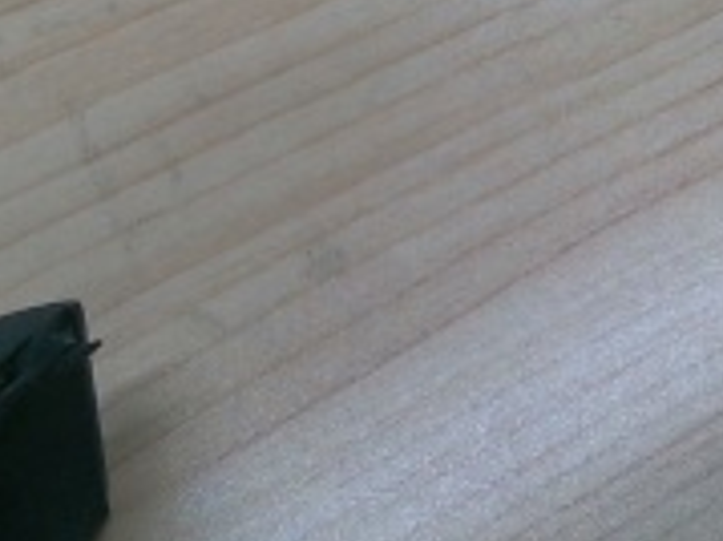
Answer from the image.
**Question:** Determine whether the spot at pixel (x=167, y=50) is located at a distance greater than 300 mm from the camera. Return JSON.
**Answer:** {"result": false}

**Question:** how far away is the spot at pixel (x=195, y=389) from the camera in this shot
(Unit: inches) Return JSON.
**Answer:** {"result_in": 4.1}

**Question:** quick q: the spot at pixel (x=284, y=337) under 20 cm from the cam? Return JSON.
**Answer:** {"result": true}

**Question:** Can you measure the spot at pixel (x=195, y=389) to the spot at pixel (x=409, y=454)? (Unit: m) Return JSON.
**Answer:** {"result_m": 0.026}

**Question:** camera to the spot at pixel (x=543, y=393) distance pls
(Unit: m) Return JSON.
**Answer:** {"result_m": 0.100}

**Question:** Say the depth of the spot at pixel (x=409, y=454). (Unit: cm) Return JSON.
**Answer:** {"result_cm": 9.8}

